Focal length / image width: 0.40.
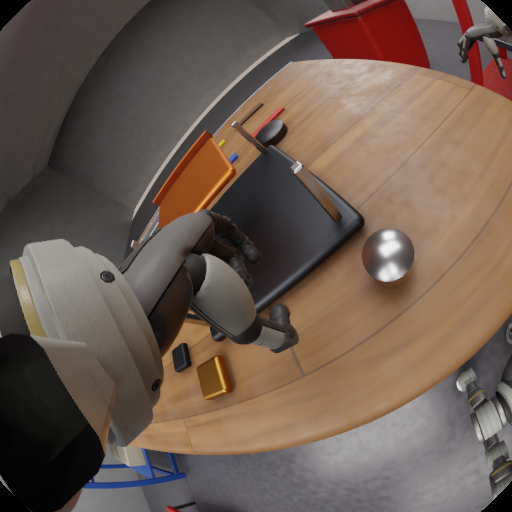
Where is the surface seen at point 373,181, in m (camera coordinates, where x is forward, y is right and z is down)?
(0.226, 0.153, -0.097)

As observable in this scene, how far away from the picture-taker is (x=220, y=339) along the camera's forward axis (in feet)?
0.972

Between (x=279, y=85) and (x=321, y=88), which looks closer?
(x=321, y=88)

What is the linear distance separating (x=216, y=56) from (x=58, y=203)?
6971 mm

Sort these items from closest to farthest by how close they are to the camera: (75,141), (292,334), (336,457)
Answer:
1. (292,334)
2. (336,457)
3. (75,141)

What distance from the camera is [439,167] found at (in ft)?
0.534

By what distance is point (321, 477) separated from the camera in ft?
2.036

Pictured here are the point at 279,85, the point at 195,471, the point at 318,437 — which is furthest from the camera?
the point at 195,471

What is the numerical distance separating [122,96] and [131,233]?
4.743 meters

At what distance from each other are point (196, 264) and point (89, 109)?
8.317 meters

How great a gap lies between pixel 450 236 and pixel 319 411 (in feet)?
0.769

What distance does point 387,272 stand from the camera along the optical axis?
0.151 metres

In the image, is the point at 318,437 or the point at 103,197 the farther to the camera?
the point at 103,197

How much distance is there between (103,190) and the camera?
6207mm

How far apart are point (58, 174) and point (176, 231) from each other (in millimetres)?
9211

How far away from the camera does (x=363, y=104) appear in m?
0.270

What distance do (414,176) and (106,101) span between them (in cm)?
809.9

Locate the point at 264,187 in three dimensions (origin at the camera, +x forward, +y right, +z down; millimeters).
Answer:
(336, 14, -117)

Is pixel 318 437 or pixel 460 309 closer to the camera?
pixel 460 309

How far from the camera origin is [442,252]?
147mm

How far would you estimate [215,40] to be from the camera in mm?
3878

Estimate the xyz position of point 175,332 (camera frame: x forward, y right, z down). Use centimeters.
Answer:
(6.1, -2.7, 2.5)

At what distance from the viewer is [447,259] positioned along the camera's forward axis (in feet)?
0.464
